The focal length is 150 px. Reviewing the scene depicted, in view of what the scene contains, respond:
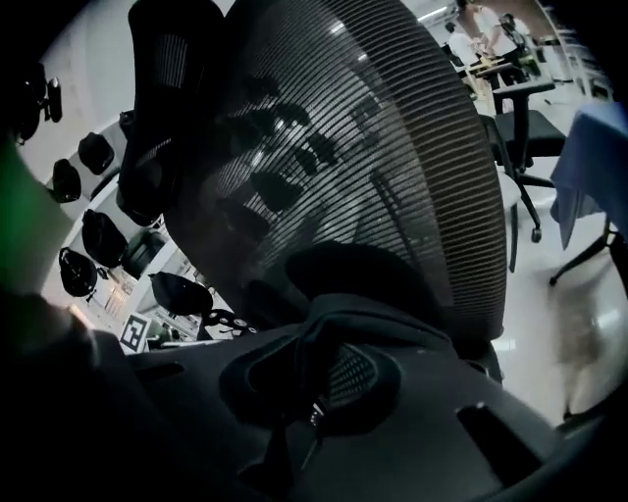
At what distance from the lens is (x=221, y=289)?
0.295 meters

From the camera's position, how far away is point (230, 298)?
0.968 feet

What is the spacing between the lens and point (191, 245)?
0.263m
